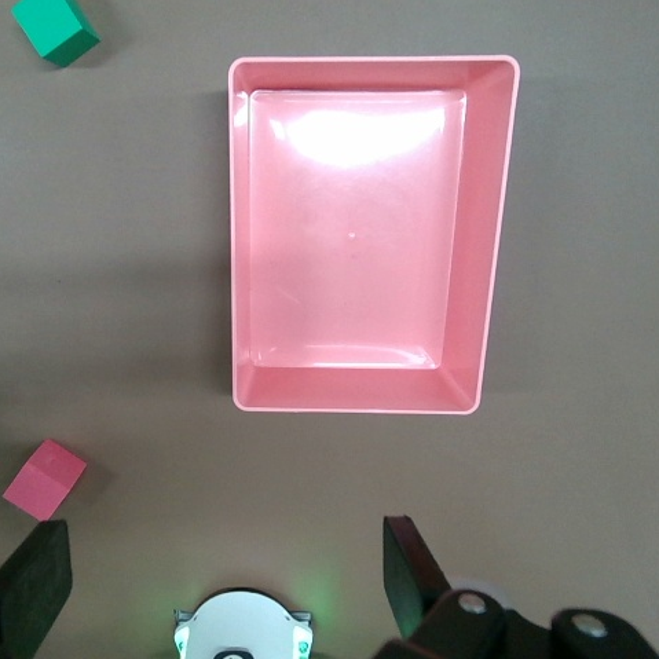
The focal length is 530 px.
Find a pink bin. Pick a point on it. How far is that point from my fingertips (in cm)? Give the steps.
Where the fingertips would meet: pixel (226, 524), depth ≈ 16.4 cm
Pink bin: pixel (493, 233), depth ≈ 48.0 cm
Forward = object depth - fingertip depth = 48.0 - 16.4 = 31.6 cm
Right of the fingertips ≈ 22.0 cm
Down from the fingertips ≈ -14.8 cm
Straight-line distance = √(forward² + right² + down²) = √(31.6² + 22.0² + (-14.8)²) = 41.3 cm
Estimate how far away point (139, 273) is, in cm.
59.8
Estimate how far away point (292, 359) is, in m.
0.618
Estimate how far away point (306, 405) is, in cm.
53.4
